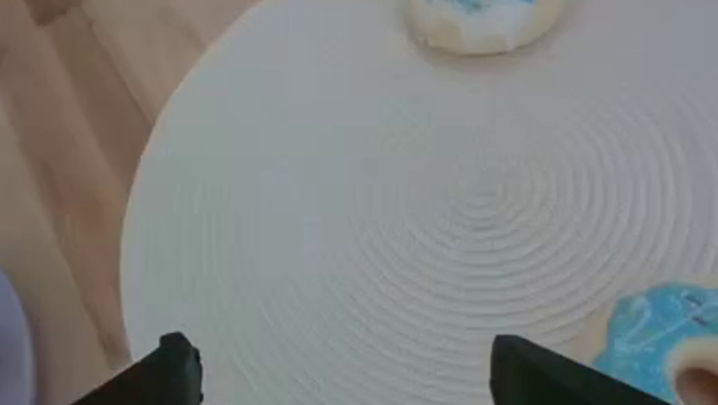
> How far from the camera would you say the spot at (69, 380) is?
Approx. 11 inches.
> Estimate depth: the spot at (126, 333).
Approx. 11 inches.
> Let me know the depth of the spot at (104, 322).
Approx. 11 inches.
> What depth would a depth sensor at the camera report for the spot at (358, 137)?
Approx. 12 inches.
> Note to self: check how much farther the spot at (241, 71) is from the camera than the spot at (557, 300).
Approx. 4 inches.
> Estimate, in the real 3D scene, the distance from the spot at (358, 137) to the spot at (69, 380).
Approx. 7 inches.
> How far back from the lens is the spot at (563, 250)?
Approx. 10 inches.
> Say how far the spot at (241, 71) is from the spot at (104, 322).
Approx. 6 inches.
